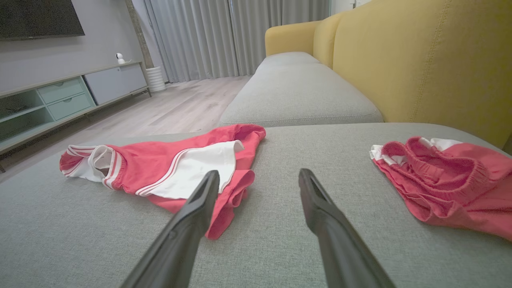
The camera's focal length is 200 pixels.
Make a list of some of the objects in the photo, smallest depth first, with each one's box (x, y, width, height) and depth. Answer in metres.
- red and white jacket: [60, 124, 206, 115], 0.300 m
- white plant pot: [146, 66, 20, 26], 3.133 m
- gray curtain: [145, 0, 184, 82], 3.491 m

